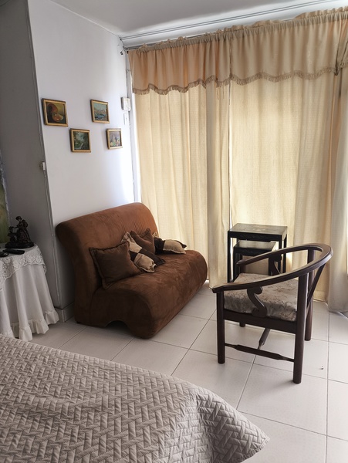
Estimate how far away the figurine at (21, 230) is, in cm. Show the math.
Endpoints: (19, 215), (19, 249)
Actual size ≈ 26.7 cm
Size in the image = 249 - 215 = 34 px
Focal length ≈ 330 px
Depth = focal length · actual size / size in the image = 330 · 26.7 / 34 = 259.1 cm
